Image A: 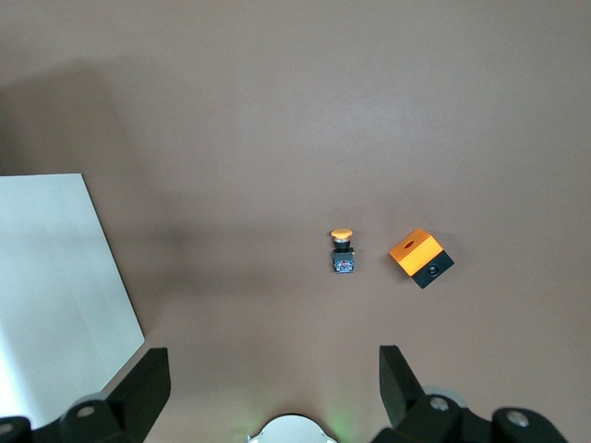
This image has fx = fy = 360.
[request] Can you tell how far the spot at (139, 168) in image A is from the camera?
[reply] Looks like 65.9 centimeters.
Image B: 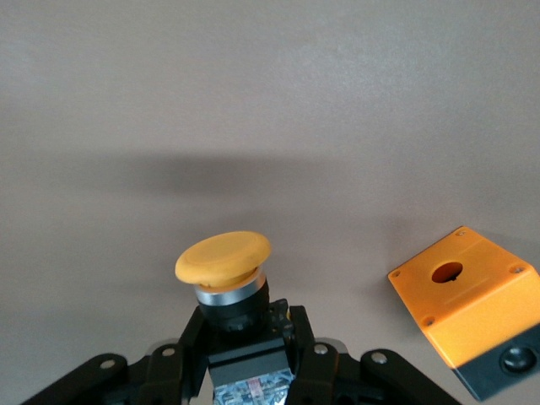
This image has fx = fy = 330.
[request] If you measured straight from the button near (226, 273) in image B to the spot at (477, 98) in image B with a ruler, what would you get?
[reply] 20.6 centimeters or so.
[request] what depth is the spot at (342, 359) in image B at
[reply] 11.8 centimeters from the camera.
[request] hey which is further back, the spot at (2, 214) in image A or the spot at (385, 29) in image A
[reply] It's the spot at (385, 29) in image A.
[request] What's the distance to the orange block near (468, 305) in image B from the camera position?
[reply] I'd estimate 17.9 centimeters.
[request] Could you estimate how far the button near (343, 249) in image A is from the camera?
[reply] Looks like 65.4 centimeters.
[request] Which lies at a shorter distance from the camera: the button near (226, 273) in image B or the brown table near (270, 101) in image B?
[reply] I'd say the button.
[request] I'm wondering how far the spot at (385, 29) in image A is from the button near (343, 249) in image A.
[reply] My estimate is 38.7 centimeters.
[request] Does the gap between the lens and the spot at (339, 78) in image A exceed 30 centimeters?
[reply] yep
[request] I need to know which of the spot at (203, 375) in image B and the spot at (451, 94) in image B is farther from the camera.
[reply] The spot at (451, 94) in image B is further away.
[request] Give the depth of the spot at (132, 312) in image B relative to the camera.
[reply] 27.5 centimeters, roughly.
